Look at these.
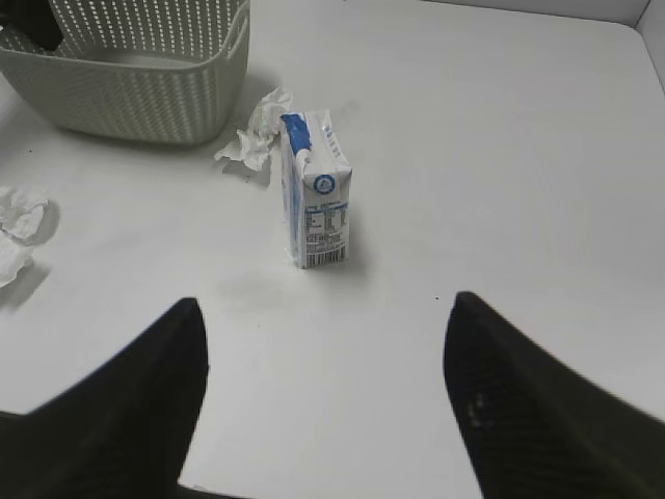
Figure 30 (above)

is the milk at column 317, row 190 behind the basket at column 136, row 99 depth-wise no
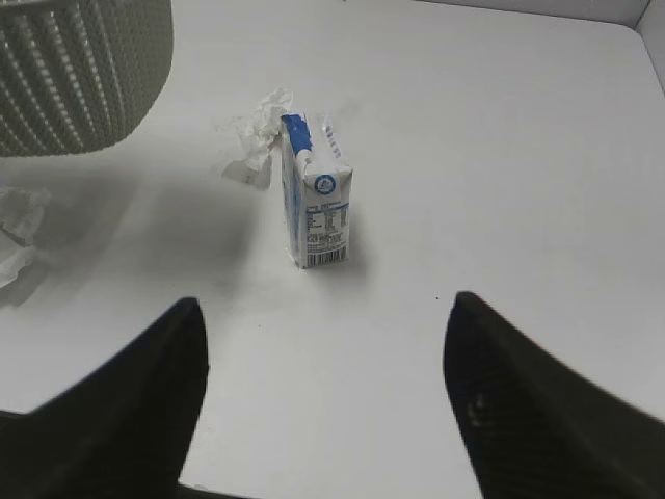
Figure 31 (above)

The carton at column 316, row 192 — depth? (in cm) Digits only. 32.2
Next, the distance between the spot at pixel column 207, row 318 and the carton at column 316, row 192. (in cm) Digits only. 12.4
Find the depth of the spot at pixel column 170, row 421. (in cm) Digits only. 9.6
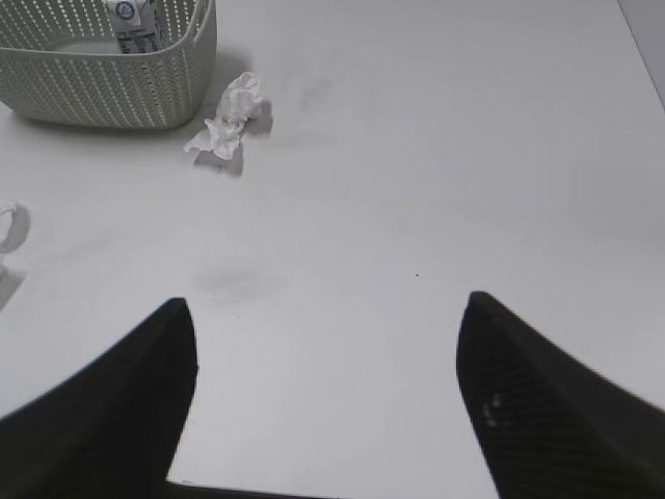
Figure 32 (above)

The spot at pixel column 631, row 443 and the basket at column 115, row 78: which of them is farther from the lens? basket at column 115, row 78
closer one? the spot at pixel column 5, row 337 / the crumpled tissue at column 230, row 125 spot at pixel column 5, row 337
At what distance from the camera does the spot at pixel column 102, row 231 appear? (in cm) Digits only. 40.3
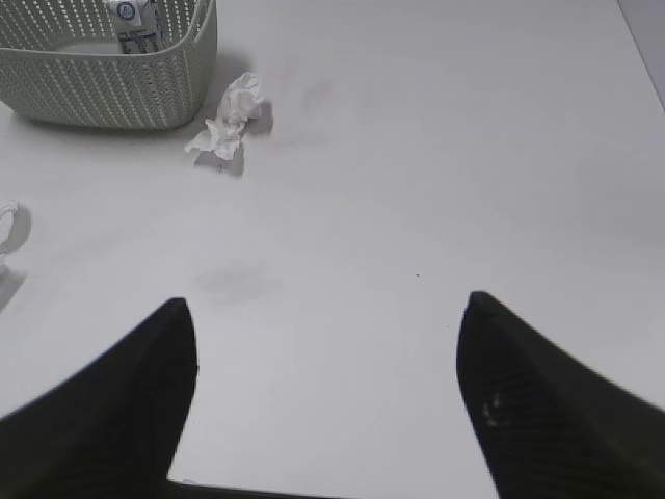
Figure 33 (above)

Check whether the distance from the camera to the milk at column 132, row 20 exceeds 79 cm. no
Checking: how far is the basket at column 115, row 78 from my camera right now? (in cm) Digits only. 40.1
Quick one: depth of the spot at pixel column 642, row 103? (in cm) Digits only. 49.0
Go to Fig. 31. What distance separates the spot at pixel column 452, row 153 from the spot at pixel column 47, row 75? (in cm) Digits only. 34.3
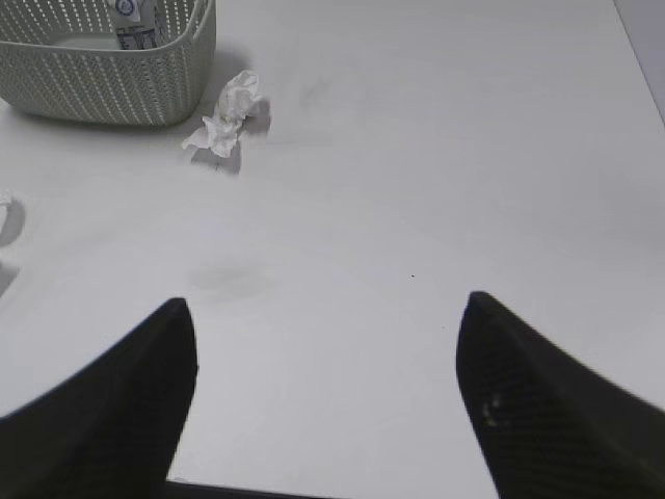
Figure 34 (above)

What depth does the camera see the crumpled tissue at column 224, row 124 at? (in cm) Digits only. 45.2
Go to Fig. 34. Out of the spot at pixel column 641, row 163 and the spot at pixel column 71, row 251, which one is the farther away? spot at pixel column 641, row 163
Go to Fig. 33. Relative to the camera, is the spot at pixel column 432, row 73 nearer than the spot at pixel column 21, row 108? no
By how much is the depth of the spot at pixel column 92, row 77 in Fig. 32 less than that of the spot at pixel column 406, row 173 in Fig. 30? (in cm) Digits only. 6.2
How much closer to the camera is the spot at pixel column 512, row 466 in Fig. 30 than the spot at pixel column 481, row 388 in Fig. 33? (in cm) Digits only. 2.2
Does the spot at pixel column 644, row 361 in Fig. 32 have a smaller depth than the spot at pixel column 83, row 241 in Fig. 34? yes
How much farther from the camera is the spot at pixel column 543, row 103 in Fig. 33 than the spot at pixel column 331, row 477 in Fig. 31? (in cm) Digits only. 19.2
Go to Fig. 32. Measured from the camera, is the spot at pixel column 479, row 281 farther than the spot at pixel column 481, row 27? no
